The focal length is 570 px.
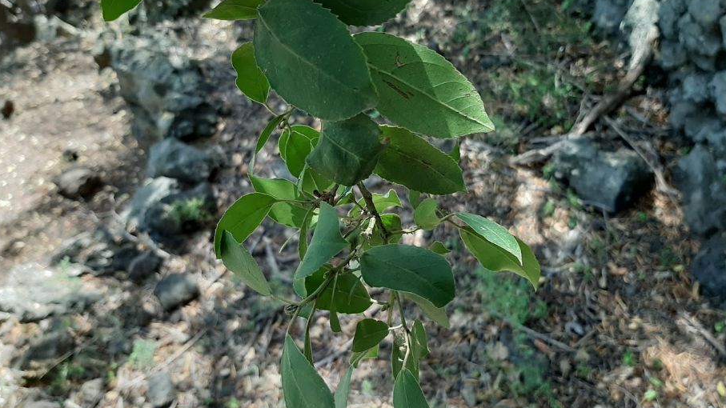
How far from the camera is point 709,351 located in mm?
2005

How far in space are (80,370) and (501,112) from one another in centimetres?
209

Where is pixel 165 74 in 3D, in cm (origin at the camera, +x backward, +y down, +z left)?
(-317, -72, 109)

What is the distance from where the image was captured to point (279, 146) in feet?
2.06

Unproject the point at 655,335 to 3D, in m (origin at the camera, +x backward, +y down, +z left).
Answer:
(-2.05, 0.47, -1.05)

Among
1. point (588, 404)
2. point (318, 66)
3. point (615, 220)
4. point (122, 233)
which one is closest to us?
point (318, 66)

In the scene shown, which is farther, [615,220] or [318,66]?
[615,220]

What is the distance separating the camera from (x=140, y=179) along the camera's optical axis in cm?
326

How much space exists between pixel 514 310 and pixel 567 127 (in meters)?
0.93

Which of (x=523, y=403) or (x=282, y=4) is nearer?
(x=282, y=4)

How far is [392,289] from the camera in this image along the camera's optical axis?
0.45 metres

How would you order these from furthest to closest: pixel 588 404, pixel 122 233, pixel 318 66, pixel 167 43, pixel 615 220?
pixel 167 43, pixel 122 233, pixel 615 220, pixel 588 404, pixel 318 66

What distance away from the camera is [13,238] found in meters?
3.01

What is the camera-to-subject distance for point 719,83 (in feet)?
7.58

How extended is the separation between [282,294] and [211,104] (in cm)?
131

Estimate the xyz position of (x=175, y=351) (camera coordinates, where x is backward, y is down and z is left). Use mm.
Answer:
(-2315, 593, 752)

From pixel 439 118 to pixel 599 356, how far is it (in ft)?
6.27

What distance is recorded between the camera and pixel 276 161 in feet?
9.08

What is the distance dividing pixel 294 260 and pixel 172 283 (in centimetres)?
52

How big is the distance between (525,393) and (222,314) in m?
1.23

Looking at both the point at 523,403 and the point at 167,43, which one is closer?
the point at 523,403

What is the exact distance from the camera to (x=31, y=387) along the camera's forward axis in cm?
218

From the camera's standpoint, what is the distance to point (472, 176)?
2.53 m
